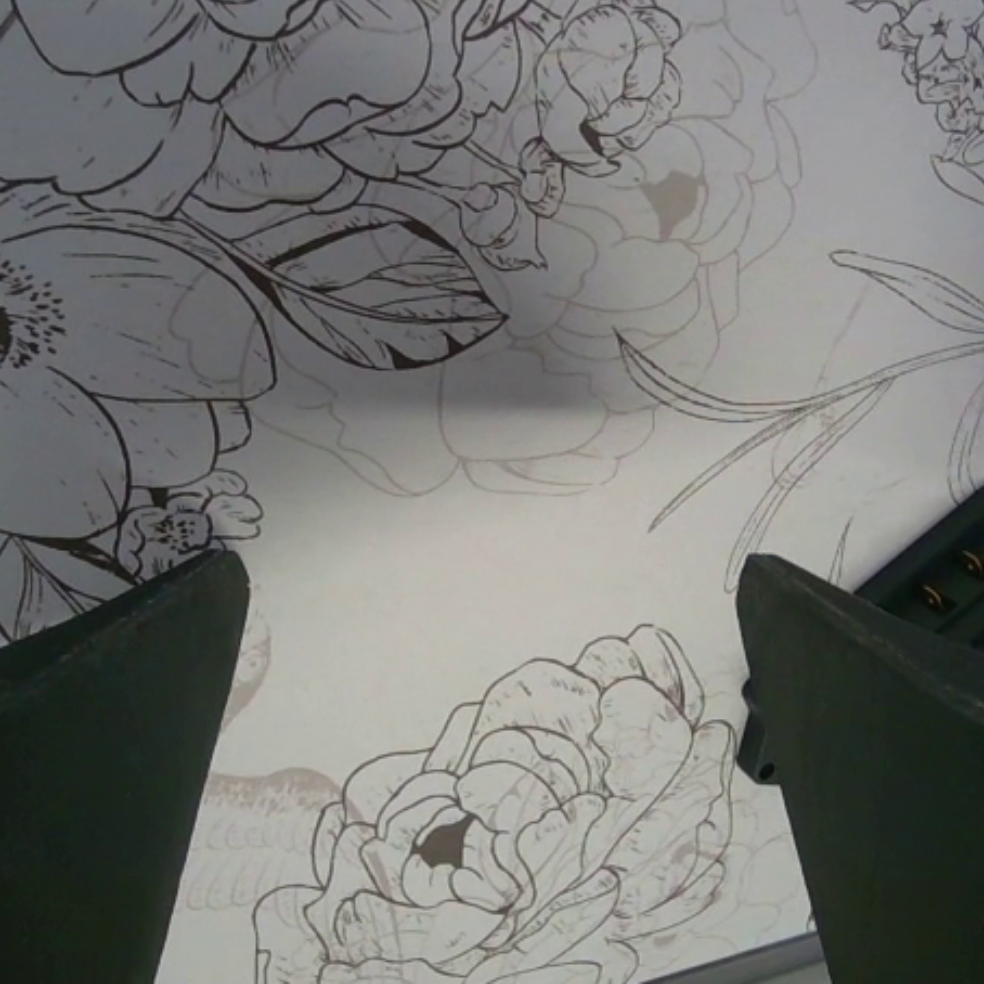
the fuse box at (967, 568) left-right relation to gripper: right
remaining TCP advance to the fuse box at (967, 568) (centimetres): 4
